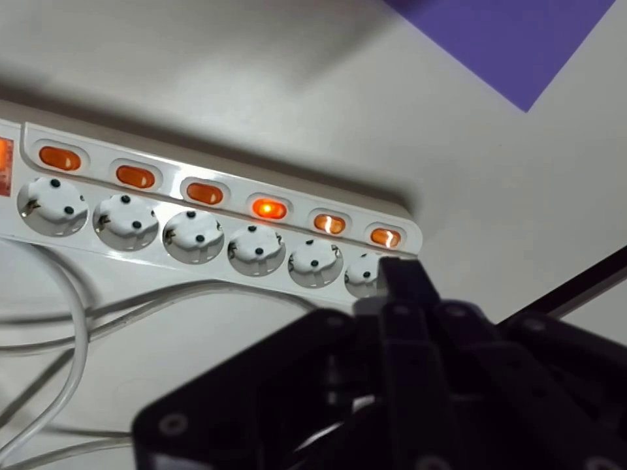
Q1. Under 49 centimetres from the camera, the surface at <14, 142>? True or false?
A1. true

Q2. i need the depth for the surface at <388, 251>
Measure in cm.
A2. approx. 33.6 centimetres

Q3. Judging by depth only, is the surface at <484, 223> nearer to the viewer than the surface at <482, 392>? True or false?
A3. false

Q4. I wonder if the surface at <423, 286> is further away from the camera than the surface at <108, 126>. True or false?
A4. false

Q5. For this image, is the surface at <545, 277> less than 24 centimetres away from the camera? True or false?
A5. false

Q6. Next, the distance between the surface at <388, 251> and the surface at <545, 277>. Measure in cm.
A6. approx. 17.1 centimetres

